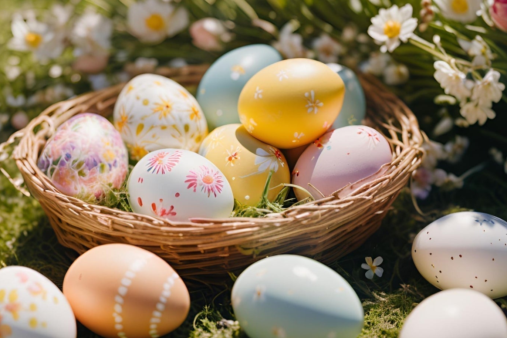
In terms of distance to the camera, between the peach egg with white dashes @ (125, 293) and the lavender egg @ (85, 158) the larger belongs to the lavender egg.
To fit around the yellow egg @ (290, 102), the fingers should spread 2 in.
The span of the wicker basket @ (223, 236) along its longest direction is 8 in.
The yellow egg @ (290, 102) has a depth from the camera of 15 in.
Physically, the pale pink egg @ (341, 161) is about 2 in in length.
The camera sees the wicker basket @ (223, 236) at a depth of 14 in.
